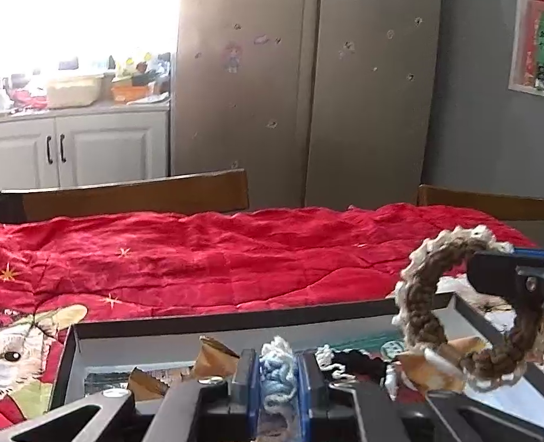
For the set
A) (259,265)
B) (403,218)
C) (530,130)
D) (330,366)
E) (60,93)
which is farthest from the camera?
(60,93)

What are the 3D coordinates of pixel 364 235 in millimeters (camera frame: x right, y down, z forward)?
(122, 18, 567)

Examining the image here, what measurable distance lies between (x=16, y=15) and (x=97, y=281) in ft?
6.725

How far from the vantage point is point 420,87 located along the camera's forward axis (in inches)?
58.34

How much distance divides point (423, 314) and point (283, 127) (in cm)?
126.6

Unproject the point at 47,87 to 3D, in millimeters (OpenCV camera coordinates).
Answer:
(-916, -561, 1573)

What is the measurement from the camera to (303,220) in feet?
1.943

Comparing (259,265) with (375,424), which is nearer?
(375,424)

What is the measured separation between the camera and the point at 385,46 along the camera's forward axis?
1.399 meters

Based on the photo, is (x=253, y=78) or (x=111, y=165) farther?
(x=111, y=165)

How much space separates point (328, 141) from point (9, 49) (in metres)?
1.652

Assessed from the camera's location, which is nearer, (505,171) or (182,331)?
(182,331)

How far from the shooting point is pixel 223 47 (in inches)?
50.61

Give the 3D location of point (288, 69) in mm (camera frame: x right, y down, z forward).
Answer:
(52, -490, 1356)

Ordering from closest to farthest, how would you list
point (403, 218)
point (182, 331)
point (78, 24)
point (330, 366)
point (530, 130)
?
point (330, 366) < point (182, 331) < point (403, 218) < point (530, 130) < point (78, 24)

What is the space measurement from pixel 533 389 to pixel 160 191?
63.7 cm

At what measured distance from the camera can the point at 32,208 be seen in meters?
0.659

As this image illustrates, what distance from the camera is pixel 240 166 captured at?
1.425 meters

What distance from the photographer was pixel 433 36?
4.675ft

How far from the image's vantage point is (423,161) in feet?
5.486

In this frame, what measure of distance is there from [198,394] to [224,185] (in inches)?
26.49

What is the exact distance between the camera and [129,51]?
5.990ft

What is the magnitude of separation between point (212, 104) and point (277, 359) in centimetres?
128.7
